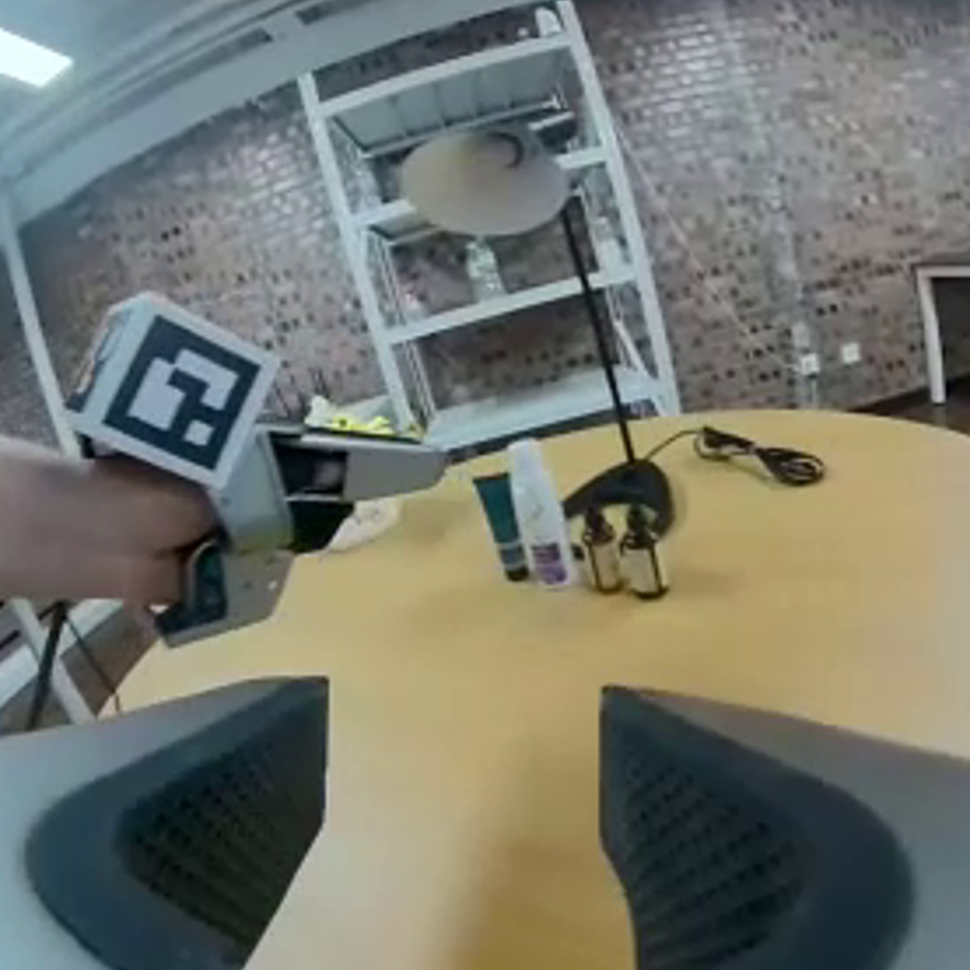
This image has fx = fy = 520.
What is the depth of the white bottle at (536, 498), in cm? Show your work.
Physical size ≈ 14.3 cm
Endpoints: (523, 438), (556, 585)
Apparent size = √((556 − 523)² + (585 − 438)²) = 151 px
Distance from the camera = focal length × physical size ÷ apparent size = 520 × 14.3 ÷ 151 = 49.2 cm
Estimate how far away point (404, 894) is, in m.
0.222
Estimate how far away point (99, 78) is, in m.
1.905
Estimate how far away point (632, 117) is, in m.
2.211
